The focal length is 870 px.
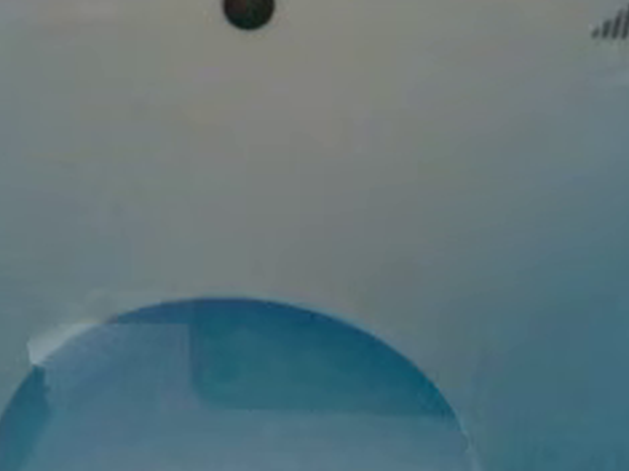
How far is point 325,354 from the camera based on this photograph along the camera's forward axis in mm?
71

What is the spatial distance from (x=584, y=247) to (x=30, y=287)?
43mm

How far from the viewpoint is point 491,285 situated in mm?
69

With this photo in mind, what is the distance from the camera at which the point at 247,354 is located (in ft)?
0.23

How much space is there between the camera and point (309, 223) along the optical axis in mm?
66

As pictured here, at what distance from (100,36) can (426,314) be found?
3.3cm

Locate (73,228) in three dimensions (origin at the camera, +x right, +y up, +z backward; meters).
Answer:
(-0.018, 0.000, -0.065)

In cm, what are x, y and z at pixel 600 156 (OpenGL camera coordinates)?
(2.0, 0.6, -6.5)

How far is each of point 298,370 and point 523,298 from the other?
0.02m

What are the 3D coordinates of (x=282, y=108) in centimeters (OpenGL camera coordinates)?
(-0.2, 0.9, -6.2)

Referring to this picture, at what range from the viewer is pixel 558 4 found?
0.06 m

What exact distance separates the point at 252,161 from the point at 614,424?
0.04 metres

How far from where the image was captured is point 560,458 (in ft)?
0.25

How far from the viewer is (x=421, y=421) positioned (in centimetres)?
7.4

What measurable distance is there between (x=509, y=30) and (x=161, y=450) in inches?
1.74

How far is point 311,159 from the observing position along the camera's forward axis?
0.209 feet

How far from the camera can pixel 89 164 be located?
0.06 metres

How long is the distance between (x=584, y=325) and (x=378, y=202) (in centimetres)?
2.0
